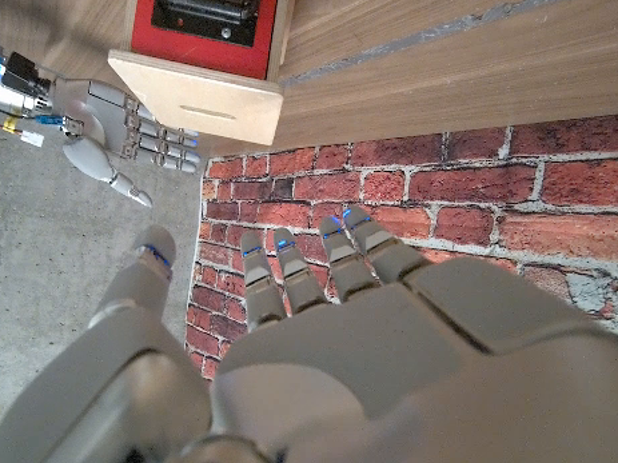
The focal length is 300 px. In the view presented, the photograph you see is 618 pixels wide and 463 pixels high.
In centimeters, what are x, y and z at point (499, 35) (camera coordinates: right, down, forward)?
(19.1, -18.2, 32.8)

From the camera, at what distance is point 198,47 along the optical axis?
237 millimetres

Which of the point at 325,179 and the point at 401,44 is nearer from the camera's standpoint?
the point at 401,44

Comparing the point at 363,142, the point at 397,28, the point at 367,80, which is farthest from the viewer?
the point at 363,142

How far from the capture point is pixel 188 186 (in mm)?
1037

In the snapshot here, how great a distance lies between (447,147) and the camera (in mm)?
575

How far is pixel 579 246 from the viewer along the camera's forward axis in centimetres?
45.6

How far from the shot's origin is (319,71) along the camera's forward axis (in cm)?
42.3

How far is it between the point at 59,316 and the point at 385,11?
3.445ft

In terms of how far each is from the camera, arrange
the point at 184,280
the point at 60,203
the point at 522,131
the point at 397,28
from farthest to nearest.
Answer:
the point at 184,280, the point at 60,203, the point at 522,131, the point at 397,28

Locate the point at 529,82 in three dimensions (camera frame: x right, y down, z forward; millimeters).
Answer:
(268, -168, 400)

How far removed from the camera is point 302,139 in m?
0.713

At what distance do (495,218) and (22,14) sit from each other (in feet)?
2.404

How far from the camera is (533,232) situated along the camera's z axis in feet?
1.596

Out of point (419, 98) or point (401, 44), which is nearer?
point (401, 44)

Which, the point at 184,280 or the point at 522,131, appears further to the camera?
the point at 184,280

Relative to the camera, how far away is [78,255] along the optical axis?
2.700 feet

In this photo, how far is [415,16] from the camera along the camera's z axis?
0.312m

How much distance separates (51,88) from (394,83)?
45.7 cm

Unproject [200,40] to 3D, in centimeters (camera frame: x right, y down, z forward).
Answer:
(-8.8, -14.1, 23.7)

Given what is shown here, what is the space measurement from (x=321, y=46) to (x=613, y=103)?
1.253 ft

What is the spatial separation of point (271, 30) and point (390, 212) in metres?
0.447

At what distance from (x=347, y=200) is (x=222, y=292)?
0.547 meters
